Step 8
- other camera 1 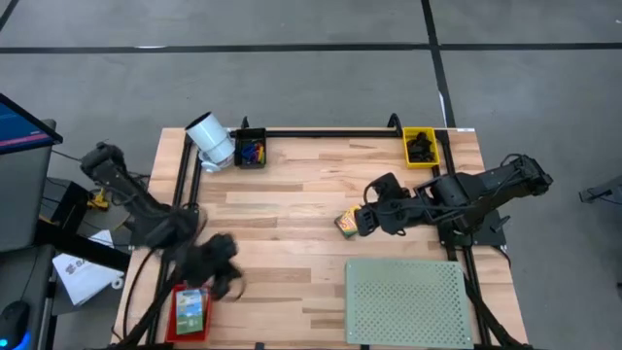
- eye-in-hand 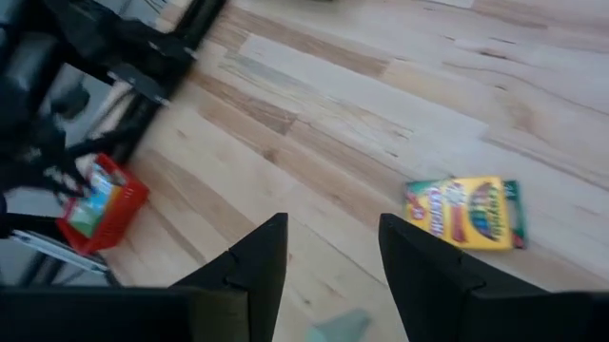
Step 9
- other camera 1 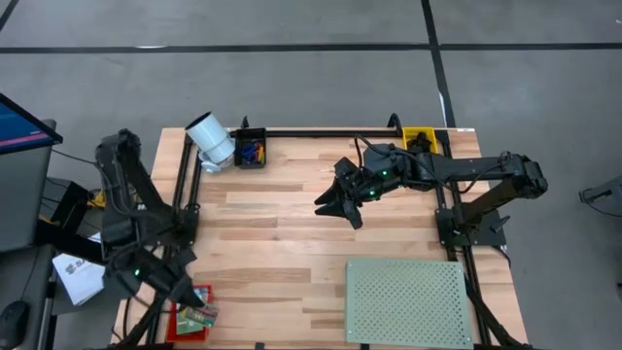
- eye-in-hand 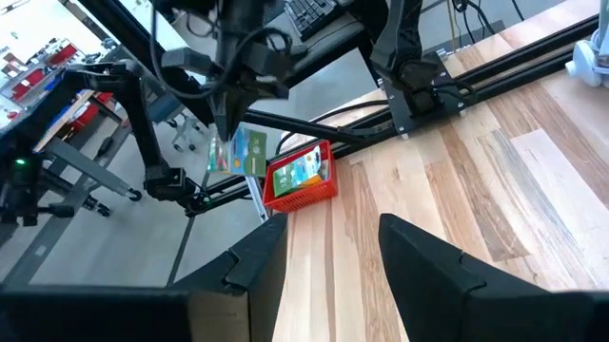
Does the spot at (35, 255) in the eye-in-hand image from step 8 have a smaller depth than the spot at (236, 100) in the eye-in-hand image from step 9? no
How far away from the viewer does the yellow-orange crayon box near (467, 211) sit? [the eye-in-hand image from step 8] approx. 31 centimeters
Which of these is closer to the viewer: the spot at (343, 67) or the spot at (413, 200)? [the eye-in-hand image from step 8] the spot at (413, 200)
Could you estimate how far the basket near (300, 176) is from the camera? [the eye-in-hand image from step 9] approx. 60 centimeters
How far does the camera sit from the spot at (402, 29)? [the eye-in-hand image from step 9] approx. 48 centimeters
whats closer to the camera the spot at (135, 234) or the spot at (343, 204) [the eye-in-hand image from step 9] the spot at (343, 204)
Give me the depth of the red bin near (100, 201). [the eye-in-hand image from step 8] approx. 52 centimeters
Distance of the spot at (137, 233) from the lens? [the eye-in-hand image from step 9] approx. 283 centimeters
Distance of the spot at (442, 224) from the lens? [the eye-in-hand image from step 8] approx. 32 centimeters
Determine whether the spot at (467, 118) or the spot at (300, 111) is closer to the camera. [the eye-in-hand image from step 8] the spot at (467, 118)
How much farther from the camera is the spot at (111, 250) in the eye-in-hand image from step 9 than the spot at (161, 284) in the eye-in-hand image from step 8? 239 centimeters
